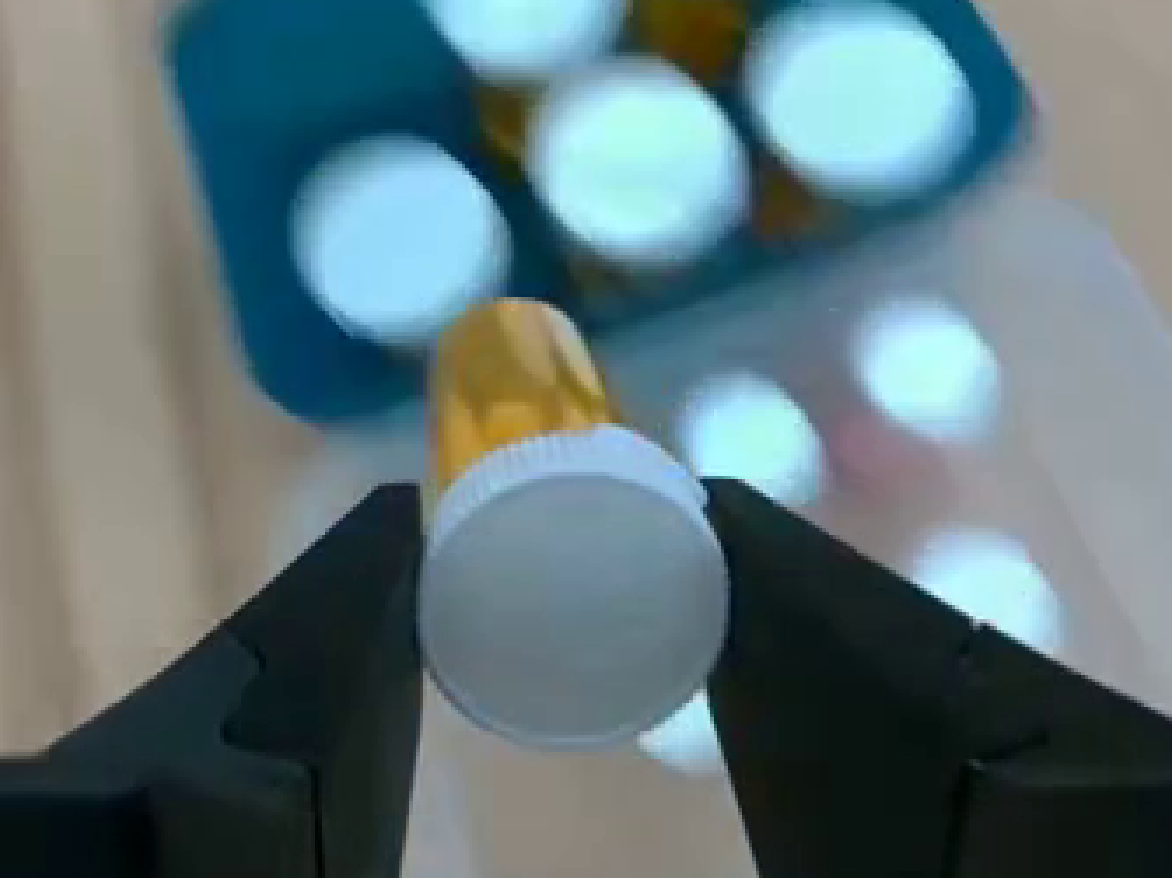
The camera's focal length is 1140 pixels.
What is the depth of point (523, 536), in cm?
8.9
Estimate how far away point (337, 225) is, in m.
0.261
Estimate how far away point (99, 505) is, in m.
0.320
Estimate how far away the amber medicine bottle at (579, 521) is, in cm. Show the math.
Real size ≈ 2.3 cm
Edges: (425, 521), (708, 521)
Size in the image = 708 - 425 = 283 px
Depth = focal length × real size / size in the image = 1140 × 2.3 / 283 = 9.3 cm
